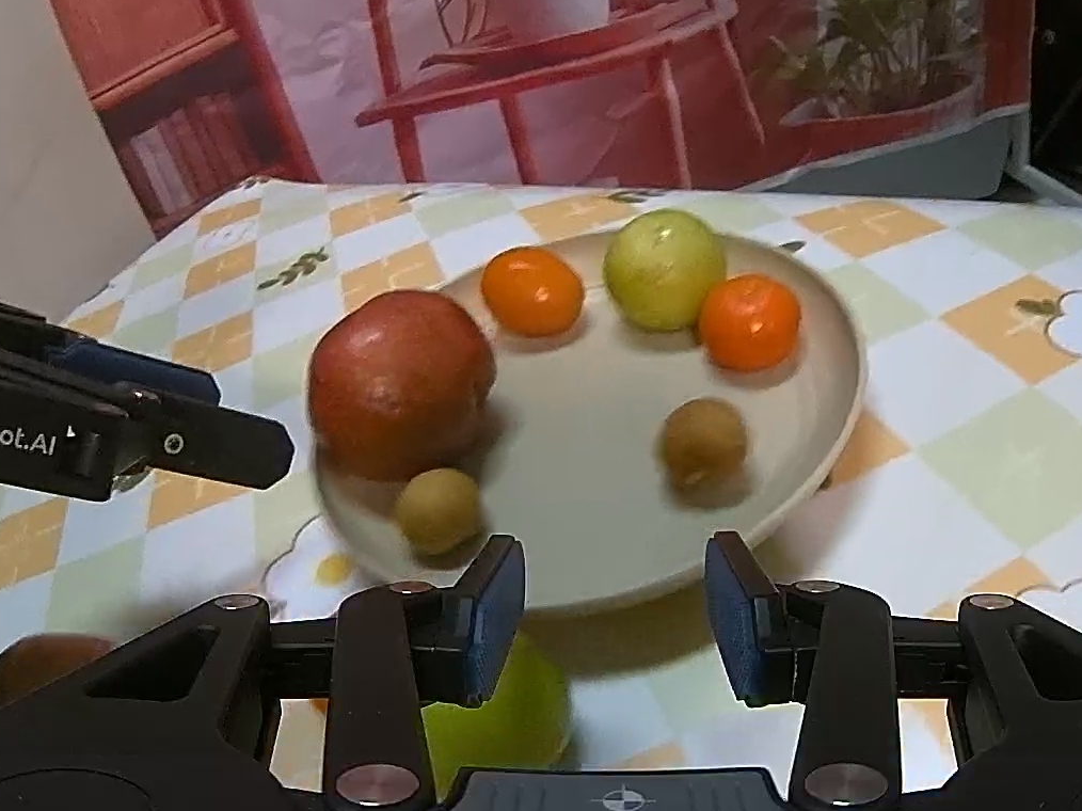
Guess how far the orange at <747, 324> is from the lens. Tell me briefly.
About 280 millimeters from the camera.
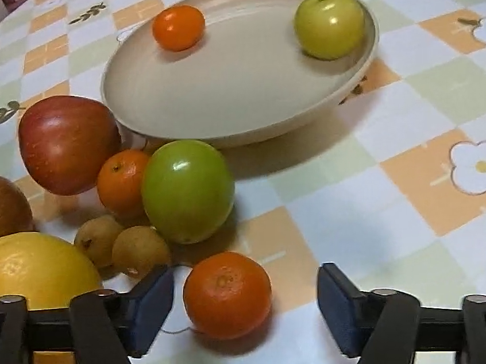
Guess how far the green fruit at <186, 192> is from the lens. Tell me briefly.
About 192 millimeters from the camera.
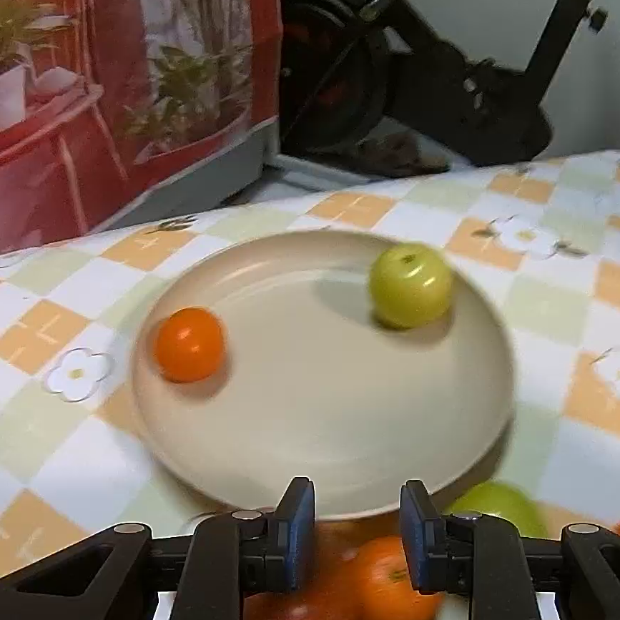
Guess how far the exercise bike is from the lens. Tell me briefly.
About 1158 millimeters from the camera.
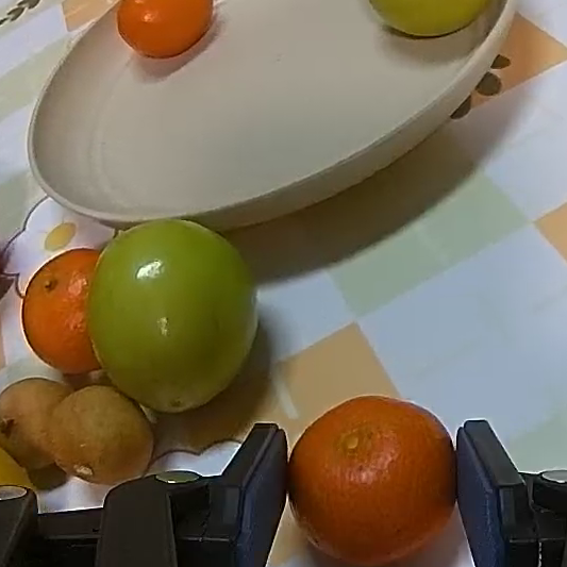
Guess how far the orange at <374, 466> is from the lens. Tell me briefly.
About 135 millimeters from the camera.
